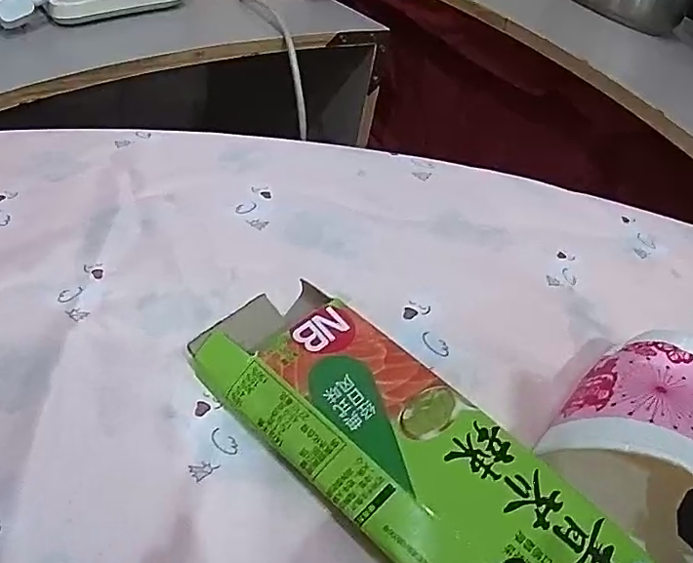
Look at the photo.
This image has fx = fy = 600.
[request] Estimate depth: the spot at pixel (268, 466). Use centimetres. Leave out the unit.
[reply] 18.2
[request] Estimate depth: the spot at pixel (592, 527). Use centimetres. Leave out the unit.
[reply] 15.9
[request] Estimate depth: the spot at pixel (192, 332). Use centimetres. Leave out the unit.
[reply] 21.8
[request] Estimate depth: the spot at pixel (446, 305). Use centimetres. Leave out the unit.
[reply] 24.8
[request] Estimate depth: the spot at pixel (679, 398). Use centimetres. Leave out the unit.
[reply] 18.1
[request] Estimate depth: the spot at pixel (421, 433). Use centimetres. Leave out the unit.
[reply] 17.7
